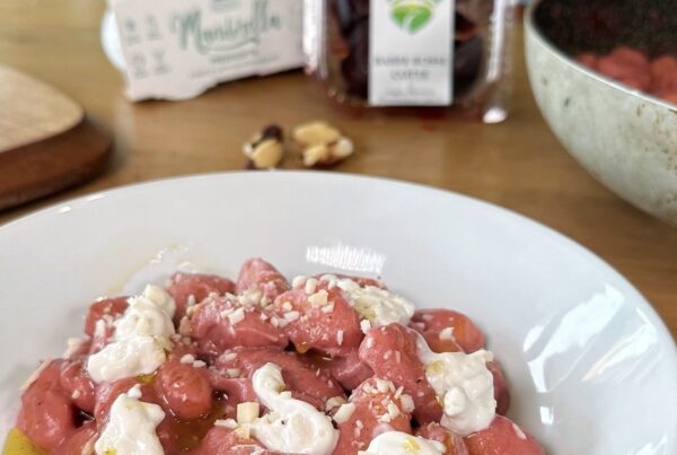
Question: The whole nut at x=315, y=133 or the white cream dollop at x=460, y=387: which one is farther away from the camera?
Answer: The whole nut is further.

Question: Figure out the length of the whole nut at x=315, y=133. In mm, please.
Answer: It's 21 mm long.

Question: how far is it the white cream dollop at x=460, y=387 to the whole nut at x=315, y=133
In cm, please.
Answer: Around 18.3 cm, point to point.

